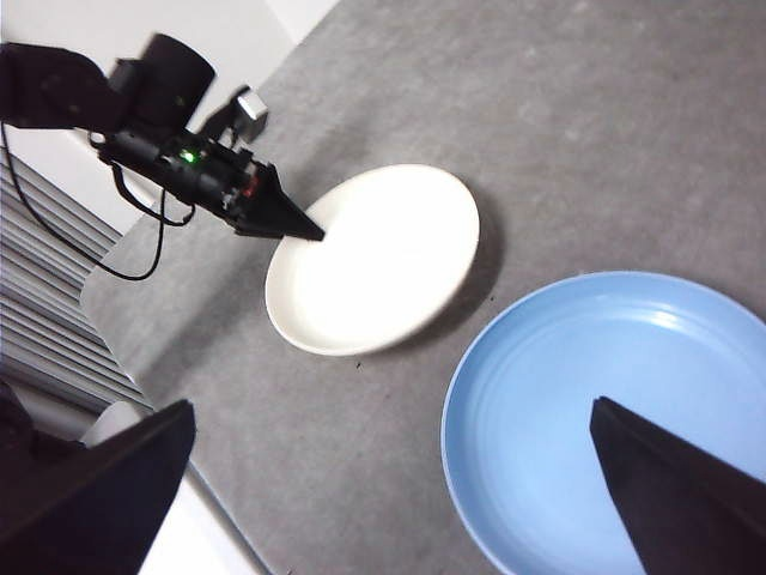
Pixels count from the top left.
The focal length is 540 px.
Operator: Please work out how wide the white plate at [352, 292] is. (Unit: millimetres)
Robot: 189 mm
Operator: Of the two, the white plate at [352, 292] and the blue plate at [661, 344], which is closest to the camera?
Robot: the blue plate
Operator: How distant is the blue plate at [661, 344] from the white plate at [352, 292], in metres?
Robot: 0.25 m
